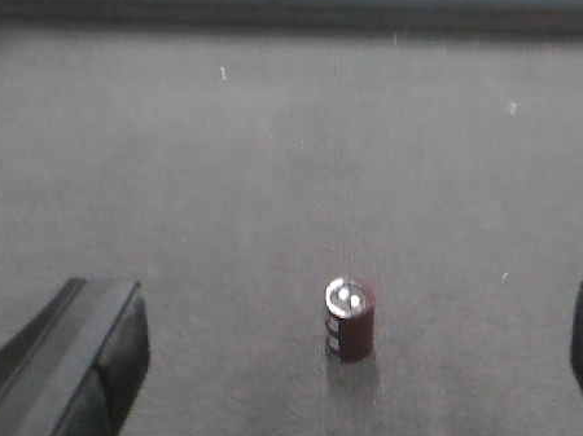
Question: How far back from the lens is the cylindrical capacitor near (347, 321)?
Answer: It's roughly 38.5 cm from the lens.

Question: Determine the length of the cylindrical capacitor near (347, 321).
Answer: 5.2 cm or so.

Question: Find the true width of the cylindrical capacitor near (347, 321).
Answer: Around 3.0 cm, I'd say.

